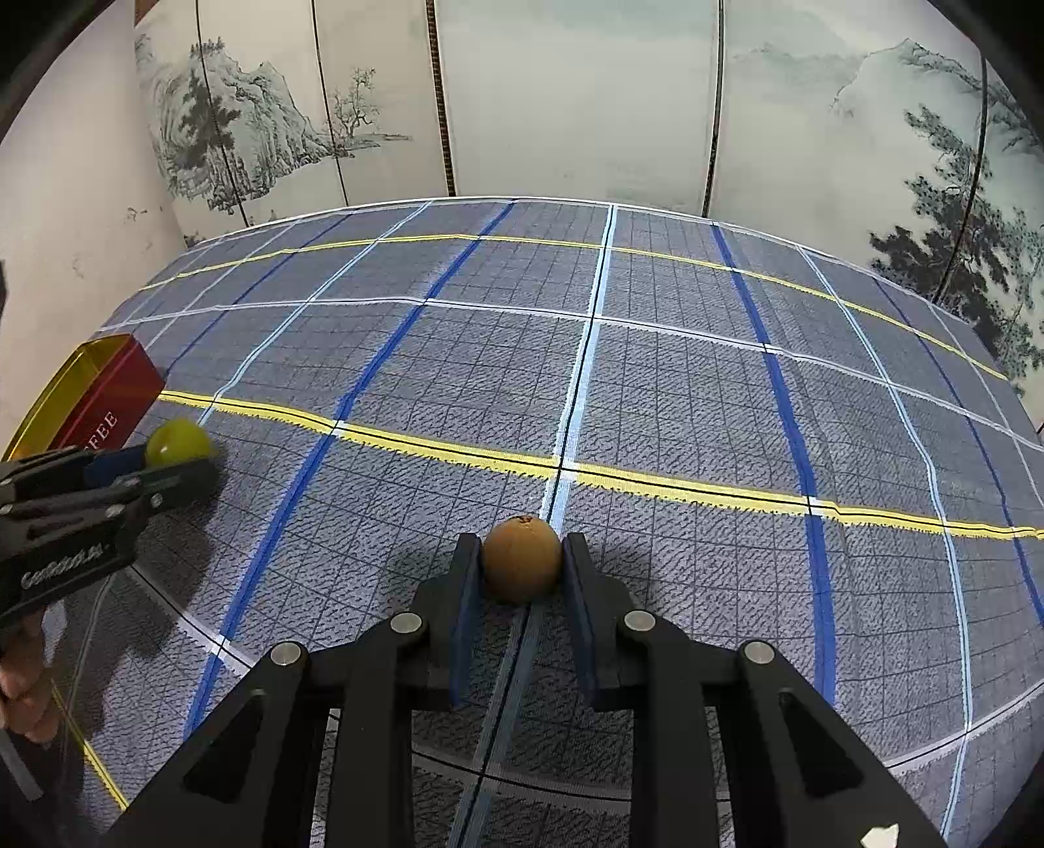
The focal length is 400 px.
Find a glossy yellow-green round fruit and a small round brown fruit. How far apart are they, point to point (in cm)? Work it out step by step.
Glossy yellow-green round fruit: at (179, 439), depth ≈ 13.2 cm
Small round brown fruit: at (520, 548), depth ≈ 10.8 cm
Offset in the image plane ≈ 15.5 cm
Depth offset = 13.2 − 10.8 = 2.4 cm
Distance = √(offset in the image plane² + depth offset²) = √(15.5² + 2.4²) = 15.7 cm
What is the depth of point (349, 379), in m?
0.192
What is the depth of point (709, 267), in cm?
26.3
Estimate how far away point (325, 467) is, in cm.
15.6
